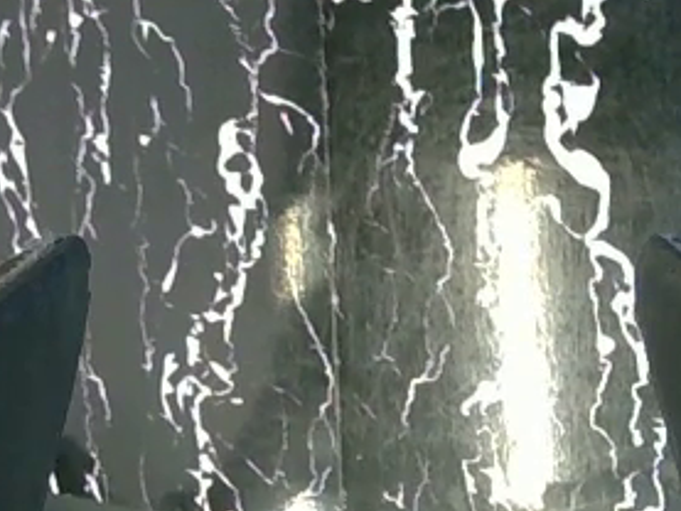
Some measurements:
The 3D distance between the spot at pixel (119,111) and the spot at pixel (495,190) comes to 21.8 centimetres.
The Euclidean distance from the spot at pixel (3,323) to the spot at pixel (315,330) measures 34.5 centimetres.
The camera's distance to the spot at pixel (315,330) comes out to 46.2 centimetres.
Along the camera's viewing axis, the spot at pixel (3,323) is 11.9 centimetres out.
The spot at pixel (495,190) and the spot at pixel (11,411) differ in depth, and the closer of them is the spot at pixel (11,411).
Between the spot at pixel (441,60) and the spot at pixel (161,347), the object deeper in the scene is the spot at pixel (161,347).
